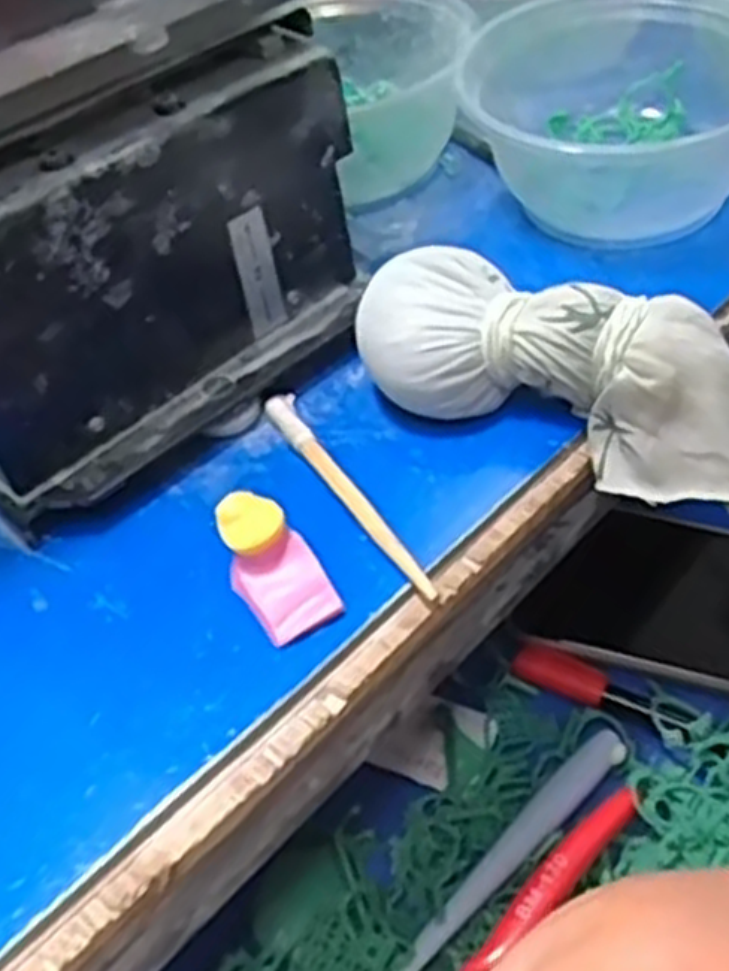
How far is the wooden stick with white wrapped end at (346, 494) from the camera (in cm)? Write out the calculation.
Opposite edges: (272, 396), (428, 604)
Physical size ≈ 8.5 cm
Size in the image = sqrt((428 - 272)^2 + (604 - 396)^2) = 260 px
Focal length ≈ 1070 px
Distance = focal length * physical size / size in the image = 1070 * 8.5 / 260 = 35.0 cm
